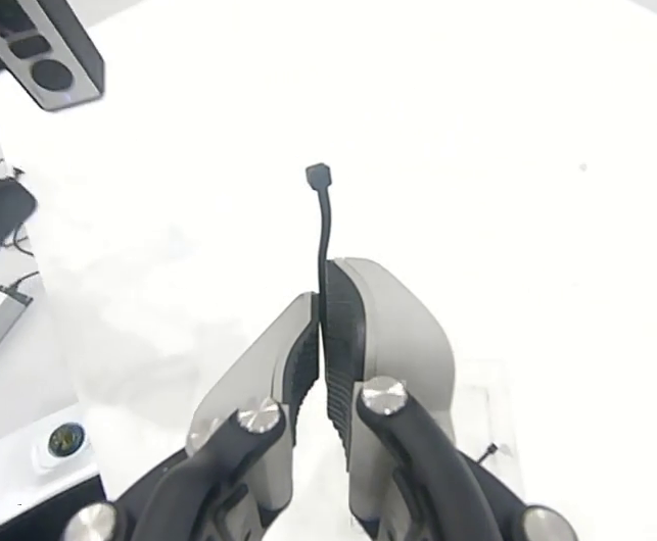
which of the spot at pixel [329, 441] and the spot at pixel [194, 339] does the camera see from farther away
spot at pixel [194, 339]
Please compare the spot at pixel [404, 299] and the spot at pixel [652, 19] and say which is nearer to the camera.
spot at pixel [404, 299]
How far back from the lens is the spot at pixel [401, 335]? [cm] Digits only.
9.8
Which has the larger depth value, the spot at pixel [526, 433] or the spot at pixel [463, 521]?
spot at pixel [526, 433]
Judging from the image, how far is the spot at pixel [401, 335] from the spot at pixel [404, 299]? [cm] Digits only.
1.0
